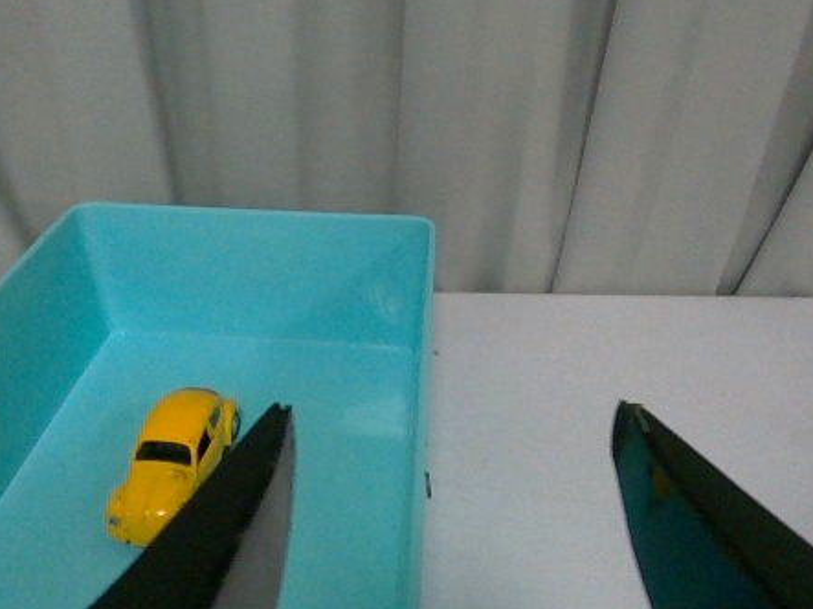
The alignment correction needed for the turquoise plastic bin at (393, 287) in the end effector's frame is 0.4 centimeters to the right and 19.4 centimeters down.
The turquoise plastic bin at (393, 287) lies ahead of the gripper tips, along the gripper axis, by 33.6 centimeters.
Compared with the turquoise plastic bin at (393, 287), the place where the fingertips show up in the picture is lower.
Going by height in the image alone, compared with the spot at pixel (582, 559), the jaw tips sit higher.
